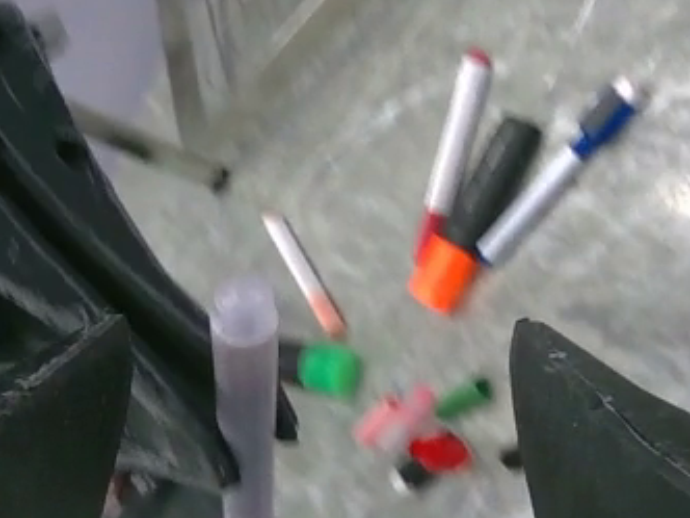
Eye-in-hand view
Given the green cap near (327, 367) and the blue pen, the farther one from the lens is the green cap.
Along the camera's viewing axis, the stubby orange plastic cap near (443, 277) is 41.5 cm out.
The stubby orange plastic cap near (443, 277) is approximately 2.8 cm in width.
